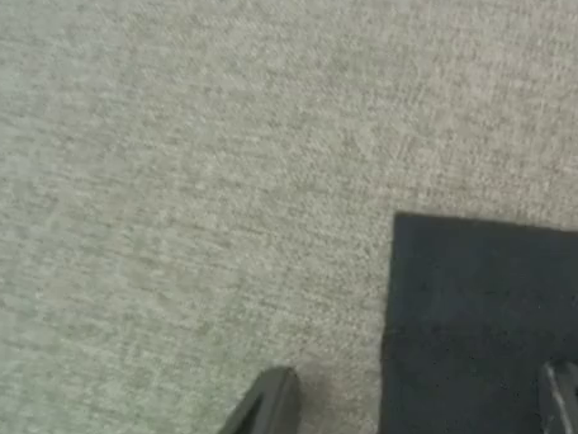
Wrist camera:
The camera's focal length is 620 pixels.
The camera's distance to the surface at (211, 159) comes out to 14.5 cm.
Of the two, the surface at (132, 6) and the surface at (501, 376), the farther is the surface at (132, 6).
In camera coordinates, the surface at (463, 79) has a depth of 14.2 cm.
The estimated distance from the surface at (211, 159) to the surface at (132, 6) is 5.0 cm.
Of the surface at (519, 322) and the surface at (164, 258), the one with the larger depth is the surface at (164, 258).
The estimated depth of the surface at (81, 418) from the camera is 12.2 cm.
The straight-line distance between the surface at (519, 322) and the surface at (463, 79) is 5.9 cm.
